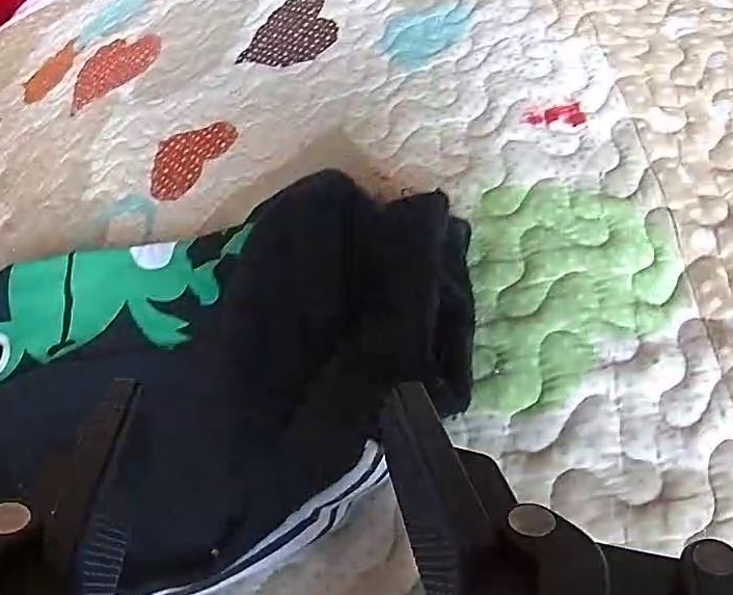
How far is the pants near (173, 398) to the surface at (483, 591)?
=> approximately 13.6 cm
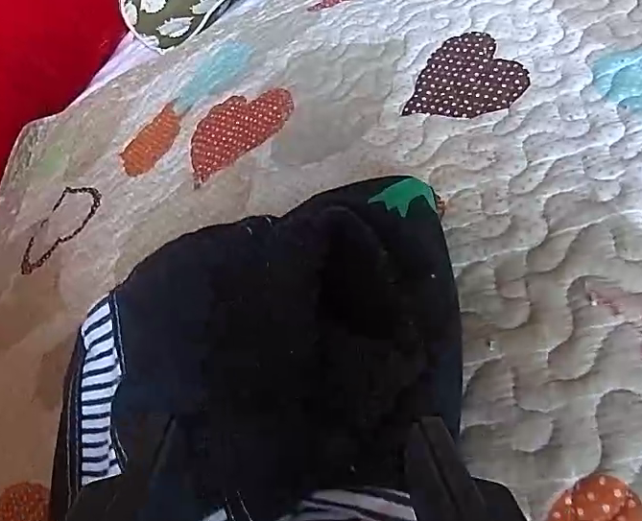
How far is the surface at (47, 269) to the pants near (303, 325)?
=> approximately 34.1 cm
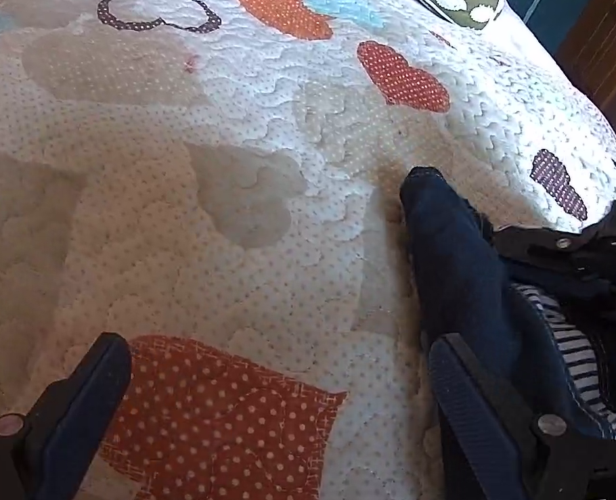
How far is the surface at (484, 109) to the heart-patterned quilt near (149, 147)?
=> approximately 29.8 cm
